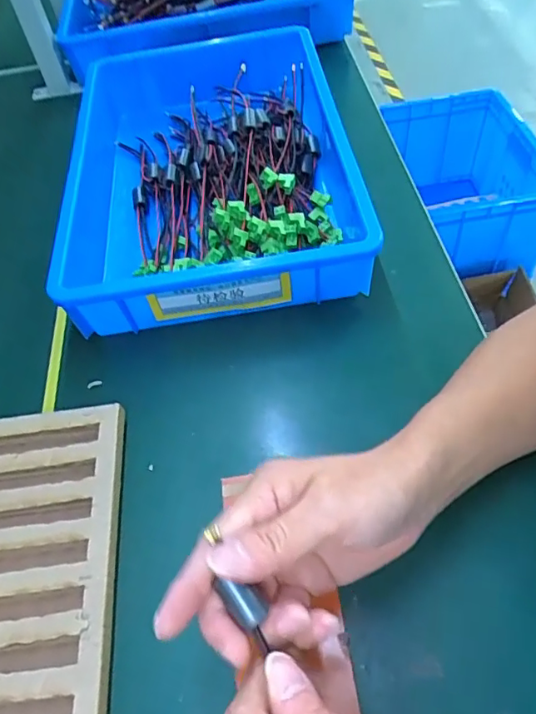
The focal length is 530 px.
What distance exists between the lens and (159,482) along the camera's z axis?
0.429 meters

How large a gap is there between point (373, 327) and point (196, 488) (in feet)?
0.702

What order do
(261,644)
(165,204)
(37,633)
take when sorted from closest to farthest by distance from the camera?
(261,644)
(37,633)
(165,204)

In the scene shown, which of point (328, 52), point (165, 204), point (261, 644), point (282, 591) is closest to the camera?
point (261, 644)

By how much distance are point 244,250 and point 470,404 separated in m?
0.271

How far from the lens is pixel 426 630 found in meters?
0.352

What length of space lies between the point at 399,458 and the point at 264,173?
1.132 ft

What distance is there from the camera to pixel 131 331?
512mm

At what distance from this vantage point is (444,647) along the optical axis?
34.6 centimetres

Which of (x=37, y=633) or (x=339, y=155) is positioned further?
(x=339, y=155)

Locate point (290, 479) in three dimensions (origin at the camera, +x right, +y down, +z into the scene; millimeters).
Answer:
(12, 65, 282)

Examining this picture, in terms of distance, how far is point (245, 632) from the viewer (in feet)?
0.840

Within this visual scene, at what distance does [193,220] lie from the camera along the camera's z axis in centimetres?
58.0

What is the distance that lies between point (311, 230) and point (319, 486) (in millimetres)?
313

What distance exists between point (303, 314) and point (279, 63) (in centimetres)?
39.8

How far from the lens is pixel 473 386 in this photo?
0.357m

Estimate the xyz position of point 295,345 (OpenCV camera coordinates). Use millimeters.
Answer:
(26, -10, 493)

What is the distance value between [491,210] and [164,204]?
643 mm

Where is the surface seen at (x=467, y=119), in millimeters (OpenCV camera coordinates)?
(444, -529, 1187)

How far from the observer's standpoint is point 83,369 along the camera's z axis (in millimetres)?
499

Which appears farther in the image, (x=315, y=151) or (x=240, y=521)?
(x=315, y=151)

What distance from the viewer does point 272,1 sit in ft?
2.505

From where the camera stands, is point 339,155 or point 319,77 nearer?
point 339,155
